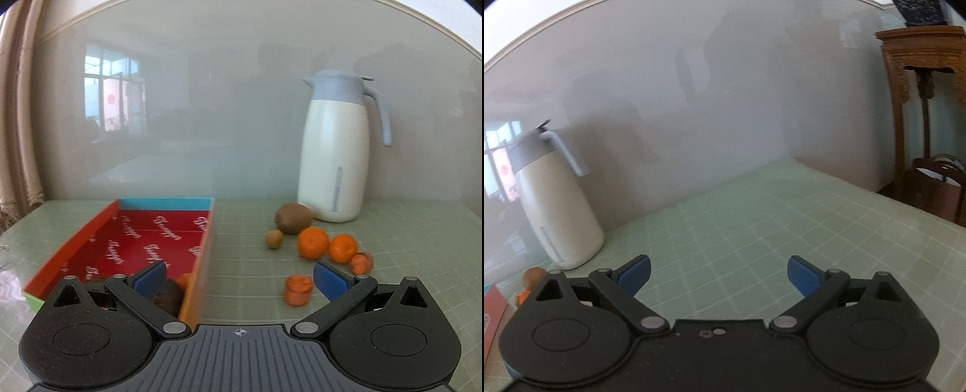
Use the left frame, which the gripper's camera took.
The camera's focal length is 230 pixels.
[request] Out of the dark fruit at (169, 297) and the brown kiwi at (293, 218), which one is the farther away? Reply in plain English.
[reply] The brown kiwi is deeper.
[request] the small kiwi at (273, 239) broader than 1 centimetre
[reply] yes
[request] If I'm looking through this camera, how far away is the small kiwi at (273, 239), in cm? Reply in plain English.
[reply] The small kiwi at (273, 239) sits about 29.8 centimetres away.
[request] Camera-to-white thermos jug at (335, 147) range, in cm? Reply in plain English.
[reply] About 32.9 centimetres.
